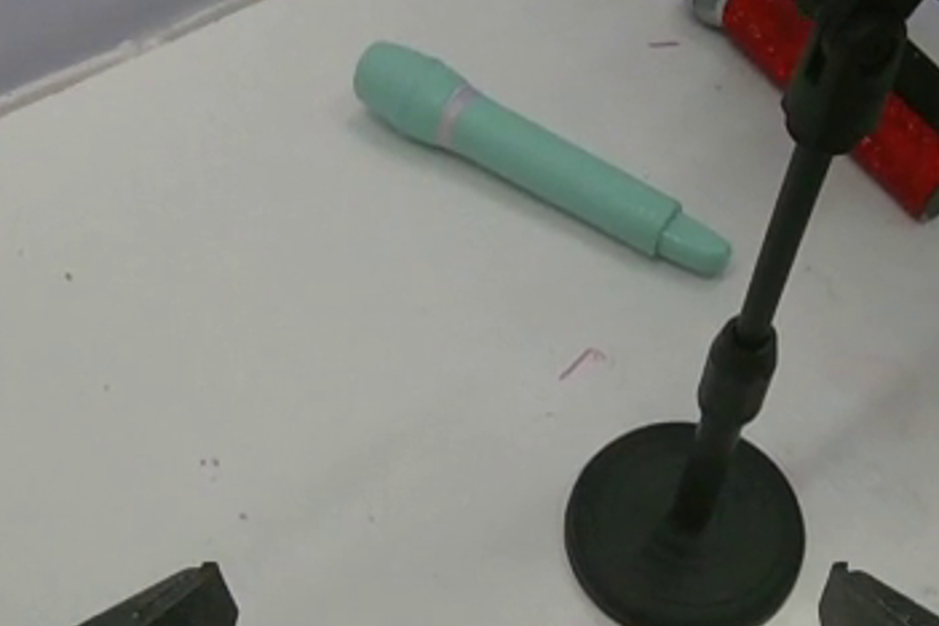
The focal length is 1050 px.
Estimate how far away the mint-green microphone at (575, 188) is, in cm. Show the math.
Real size ≈ 23.4 cm
Edge pixels: (359, 60), (718, 273)
Size in the image = √((718 − 359)² + (273 − 60)²) = 417 px
Distance from the camera = focal length × real size / size in the image = 1050 × 23.4 / 417 = 58.9 cm
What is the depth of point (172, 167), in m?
0.587
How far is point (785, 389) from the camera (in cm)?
53.4
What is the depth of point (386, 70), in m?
0.580
